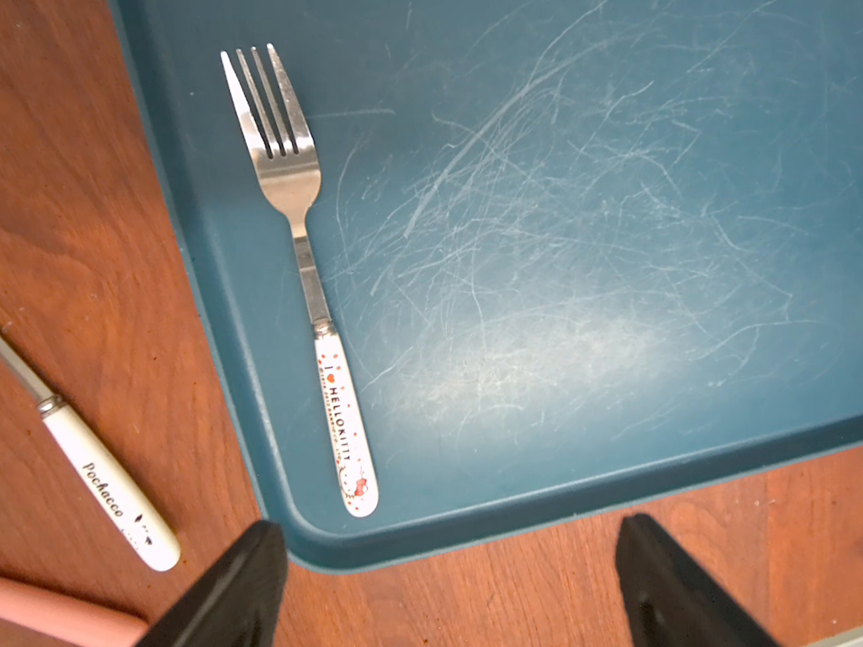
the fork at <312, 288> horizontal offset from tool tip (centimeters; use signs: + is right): -6
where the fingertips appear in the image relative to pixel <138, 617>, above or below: above
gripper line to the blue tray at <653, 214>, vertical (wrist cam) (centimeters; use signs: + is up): +2
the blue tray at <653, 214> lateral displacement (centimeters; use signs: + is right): +9
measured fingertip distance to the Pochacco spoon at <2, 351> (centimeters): 19
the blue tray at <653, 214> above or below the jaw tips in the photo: above
